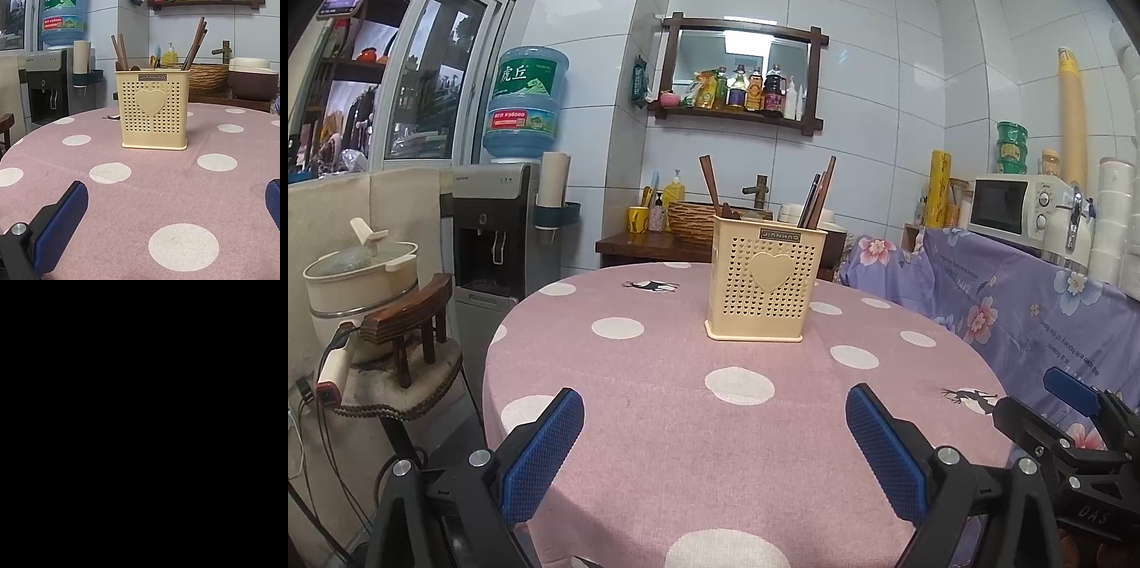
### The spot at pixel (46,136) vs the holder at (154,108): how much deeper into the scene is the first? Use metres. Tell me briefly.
Close to 0.132 m.

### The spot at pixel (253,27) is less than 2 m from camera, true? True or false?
true

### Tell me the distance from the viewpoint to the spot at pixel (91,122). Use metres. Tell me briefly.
0.655 m from the camera.

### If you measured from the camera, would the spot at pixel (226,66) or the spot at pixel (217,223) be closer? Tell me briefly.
The spot at pixel (217,223).

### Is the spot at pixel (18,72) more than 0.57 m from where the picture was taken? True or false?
true

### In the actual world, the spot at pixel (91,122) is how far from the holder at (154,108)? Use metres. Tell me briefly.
About 0.299 m.

